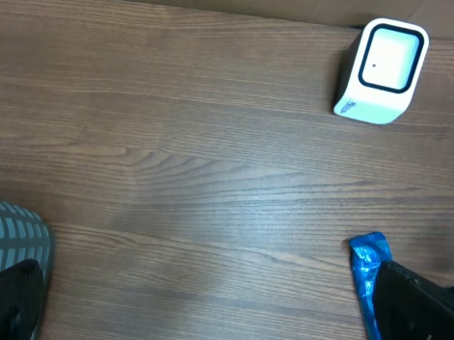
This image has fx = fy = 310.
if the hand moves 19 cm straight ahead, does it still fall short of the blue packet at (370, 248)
yes
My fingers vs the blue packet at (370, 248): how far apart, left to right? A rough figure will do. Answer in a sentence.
Relative to the jaws, the side-to-side position of the blue packet at (370, 248) is 23 cm to the right.
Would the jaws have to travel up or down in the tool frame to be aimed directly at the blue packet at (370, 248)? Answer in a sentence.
For pointing at the blue packet at (370, 248), the required vertical shift in the end effector's frame is down.
